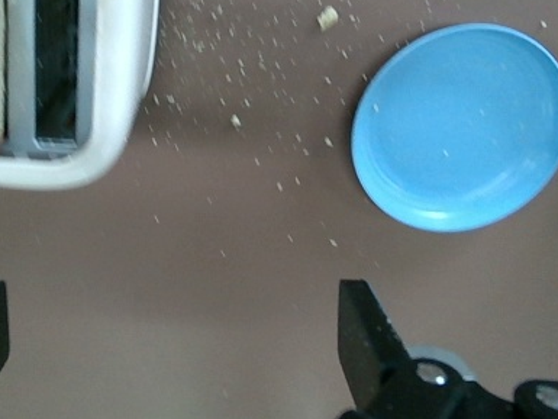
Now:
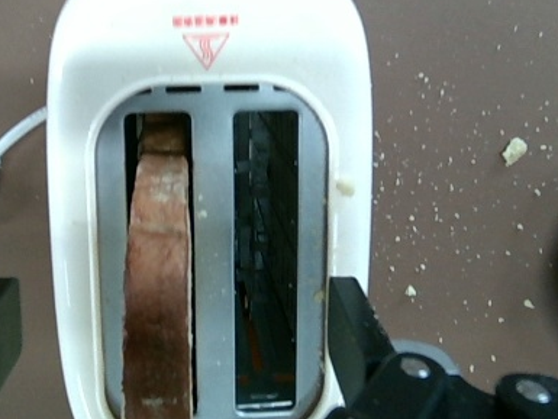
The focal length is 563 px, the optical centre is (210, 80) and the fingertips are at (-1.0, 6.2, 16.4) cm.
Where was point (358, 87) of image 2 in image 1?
out of view
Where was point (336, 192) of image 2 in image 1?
out of view
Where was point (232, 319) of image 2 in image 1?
[33, 78]
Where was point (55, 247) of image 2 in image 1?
out of view
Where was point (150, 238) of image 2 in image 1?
out of view
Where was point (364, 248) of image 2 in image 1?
[128, 40]
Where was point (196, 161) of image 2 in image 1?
out of view
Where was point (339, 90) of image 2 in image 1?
out of view
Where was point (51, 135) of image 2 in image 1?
out of view
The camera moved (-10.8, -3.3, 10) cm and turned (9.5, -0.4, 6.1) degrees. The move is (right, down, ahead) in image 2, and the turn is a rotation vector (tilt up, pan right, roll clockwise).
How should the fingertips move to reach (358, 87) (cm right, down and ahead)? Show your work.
Match in image 1: out of view, so can't triangulate
Depth ≈ 21.5 cm
Right of the camera = (x - centre x) · depth / focal length = (358 - 210) · 21.5 / 563 = 5.7 cm
Down from the camera = (y - centre y) · depth / focal length = (87 - 80) · 21.5 / 563 = 0.3 cm
Offset = (right, down, depth) - fingertips = (5.7, 0.3, 21.5) - (-1.0, 6.2, 16.4) = (6.7, -5.9, 5.1) cm
Would the fingertips close on that exact spot? no
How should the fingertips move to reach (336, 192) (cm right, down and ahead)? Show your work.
Match in image 1: out of view, so can't triangulate
Depth ≈ 21.6 cm
Right of the camera = (x - centre x) · depth / focal length = (336 - 210) · 21.6 / 563 = 4.8 cm
Down from the camera = (y - centre y) · depth / focal length = (192 - 80) · 21.6 / 563 = 4.3 cm
Offset = (right, down, depth) - fingertips = (4.8, 4.3, 21.6) - (-1.0, 6.2, 16.4) = (5.8, -1.9, 5.2) cm
Would the fingertips close on that exact spot? no
